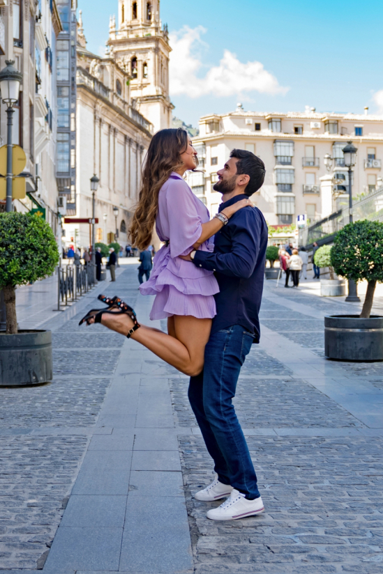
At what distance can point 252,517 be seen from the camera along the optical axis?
370 cm

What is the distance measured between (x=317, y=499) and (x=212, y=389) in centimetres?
98

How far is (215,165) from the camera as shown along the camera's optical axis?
7888 centimetres

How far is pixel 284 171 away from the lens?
258 ft

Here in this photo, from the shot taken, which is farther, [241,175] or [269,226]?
[269,226]

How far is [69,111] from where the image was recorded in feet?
153

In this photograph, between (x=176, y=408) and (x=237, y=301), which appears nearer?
(x=237, y=301)

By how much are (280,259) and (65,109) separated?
21612 millimetres

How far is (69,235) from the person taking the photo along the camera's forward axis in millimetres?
67359

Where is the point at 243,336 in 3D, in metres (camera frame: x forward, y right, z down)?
(3.60, 0.25, 0.24)

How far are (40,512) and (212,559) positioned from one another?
1037mm

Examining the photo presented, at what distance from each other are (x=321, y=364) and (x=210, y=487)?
5.24 meters

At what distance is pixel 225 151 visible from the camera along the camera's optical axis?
7751 centimetres

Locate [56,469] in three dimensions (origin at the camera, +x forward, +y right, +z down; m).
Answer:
(4.53, -0.81, 1.10)

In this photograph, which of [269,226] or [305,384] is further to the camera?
[269,226]

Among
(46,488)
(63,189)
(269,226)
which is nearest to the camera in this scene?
(46,488)

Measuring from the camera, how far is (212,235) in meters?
3.44

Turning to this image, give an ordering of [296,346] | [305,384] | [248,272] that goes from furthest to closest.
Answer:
[296,346], [305,384], [248,272]

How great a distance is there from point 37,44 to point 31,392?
88.1ft

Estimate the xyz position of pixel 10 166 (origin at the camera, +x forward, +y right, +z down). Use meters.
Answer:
(11.63, -2.84, -1.89)

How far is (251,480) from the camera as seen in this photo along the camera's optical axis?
3631 mm

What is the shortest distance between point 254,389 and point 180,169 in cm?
416

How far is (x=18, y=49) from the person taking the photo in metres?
26.9
